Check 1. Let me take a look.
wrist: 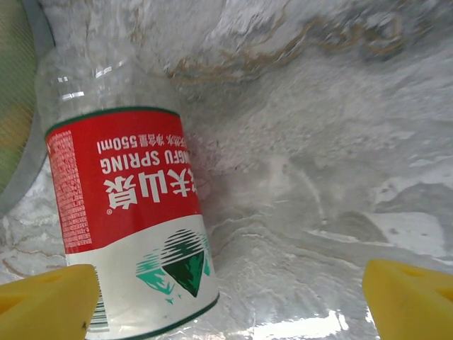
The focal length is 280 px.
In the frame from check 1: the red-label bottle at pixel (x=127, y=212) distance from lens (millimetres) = 109
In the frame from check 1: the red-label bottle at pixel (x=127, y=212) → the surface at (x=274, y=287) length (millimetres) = 89
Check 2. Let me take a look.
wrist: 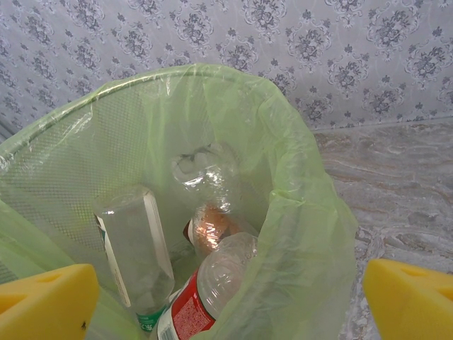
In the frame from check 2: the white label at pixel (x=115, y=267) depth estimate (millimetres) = 298
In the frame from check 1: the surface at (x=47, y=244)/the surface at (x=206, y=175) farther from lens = surface at (x=47, y=244)
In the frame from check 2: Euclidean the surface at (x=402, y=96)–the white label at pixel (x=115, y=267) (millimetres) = 513
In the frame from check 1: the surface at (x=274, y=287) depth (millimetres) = 148
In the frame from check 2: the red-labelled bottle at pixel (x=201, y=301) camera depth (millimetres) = 193
